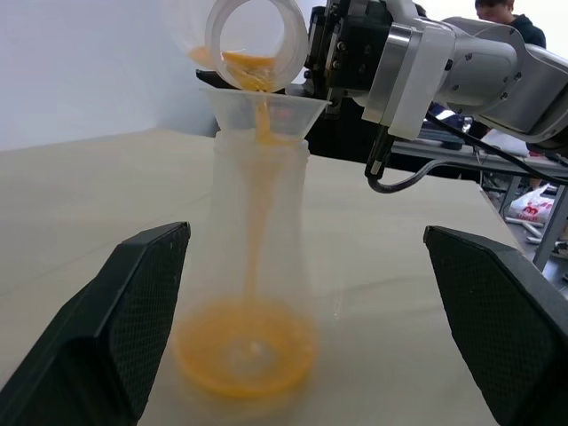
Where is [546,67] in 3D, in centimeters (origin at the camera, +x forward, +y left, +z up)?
(22.5, -17.1, 9.6)

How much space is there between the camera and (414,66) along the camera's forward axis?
16.1cm

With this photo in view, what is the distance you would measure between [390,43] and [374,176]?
0.235 ft

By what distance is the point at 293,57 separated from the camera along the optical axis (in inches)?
7.25

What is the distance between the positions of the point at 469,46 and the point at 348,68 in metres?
0.083

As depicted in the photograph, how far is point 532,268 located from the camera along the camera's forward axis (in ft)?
0.226

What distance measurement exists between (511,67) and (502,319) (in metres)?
0.217

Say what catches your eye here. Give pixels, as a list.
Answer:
- bottle (253, 284)
- funnel (264, 110)

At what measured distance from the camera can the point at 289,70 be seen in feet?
0.619

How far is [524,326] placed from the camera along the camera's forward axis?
0.061 metres

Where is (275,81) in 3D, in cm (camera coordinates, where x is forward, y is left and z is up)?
(19.0, 0.5, 7.3)

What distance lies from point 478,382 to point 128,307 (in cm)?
7.3

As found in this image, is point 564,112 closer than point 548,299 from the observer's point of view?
No

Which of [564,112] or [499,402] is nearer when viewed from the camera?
[499,402]

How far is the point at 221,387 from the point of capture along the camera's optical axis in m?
0.198

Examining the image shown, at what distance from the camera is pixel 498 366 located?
0.067 meters

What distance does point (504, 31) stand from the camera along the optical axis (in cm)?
22.0

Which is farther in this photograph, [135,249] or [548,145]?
[548,145]
